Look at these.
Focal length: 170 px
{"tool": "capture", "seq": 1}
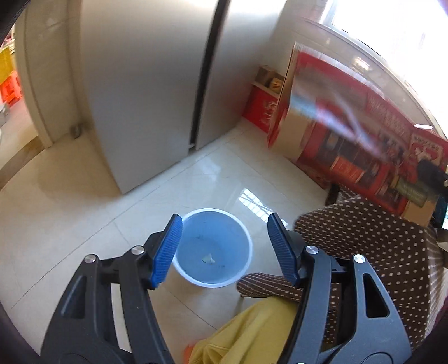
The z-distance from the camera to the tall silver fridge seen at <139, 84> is 40.9 cm.
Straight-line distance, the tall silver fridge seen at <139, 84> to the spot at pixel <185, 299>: 78.5 cm.
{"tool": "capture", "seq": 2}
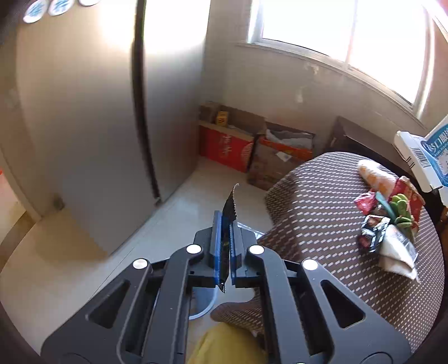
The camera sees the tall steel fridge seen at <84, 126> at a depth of 39.7 cm.
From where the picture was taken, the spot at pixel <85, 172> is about 46.7 cm away.
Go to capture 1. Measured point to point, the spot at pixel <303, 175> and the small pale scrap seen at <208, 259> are 90.1 cm apart.
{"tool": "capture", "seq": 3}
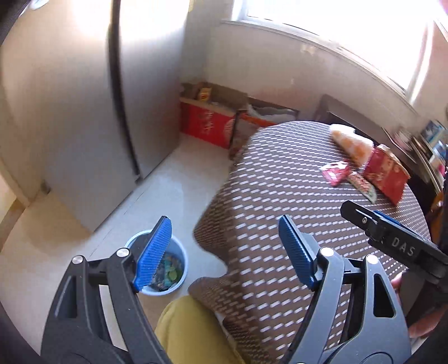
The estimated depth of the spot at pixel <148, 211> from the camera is 92.9 cm.
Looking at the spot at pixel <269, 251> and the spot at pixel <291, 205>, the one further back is the spot at pixel <291, 205>.
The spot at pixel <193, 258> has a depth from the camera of 80.4 cm.
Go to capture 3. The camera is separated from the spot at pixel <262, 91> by 120.2 cm.
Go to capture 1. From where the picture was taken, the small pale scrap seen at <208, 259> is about 64.2 cm away.
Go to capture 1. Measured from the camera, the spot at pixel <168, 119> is 63.5 cm away.
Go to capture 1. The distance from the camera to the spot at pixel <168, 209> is 78.7 cm.
